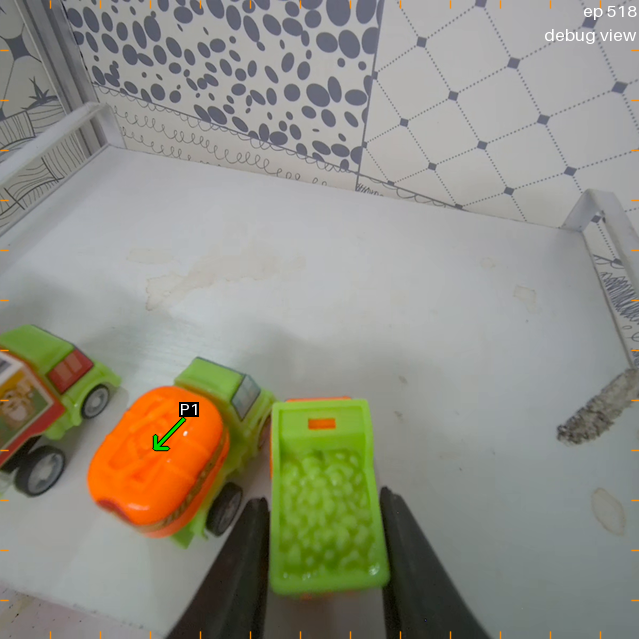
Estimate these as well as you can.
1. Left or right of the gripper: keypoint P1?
Left.
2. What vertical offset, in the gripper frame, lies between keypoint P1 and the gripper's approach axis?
Up 25 mm.
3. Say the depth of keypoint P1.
82 mm.
